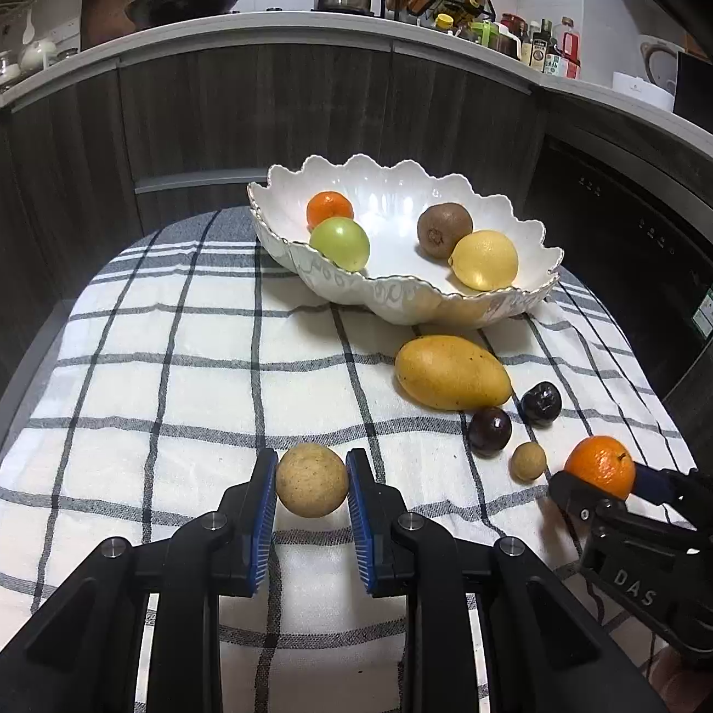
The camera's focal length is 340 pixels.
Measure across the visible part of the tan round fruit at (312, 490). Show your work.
Actual size ≈ 2.5 cm
Opposite edges: (312, 442), (312, 518)
Apparent size = 518 - 442 = 76 px
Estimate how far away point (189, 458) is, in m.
0.166
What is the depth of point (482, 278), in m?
0.249
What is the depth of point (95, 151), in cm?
55.2
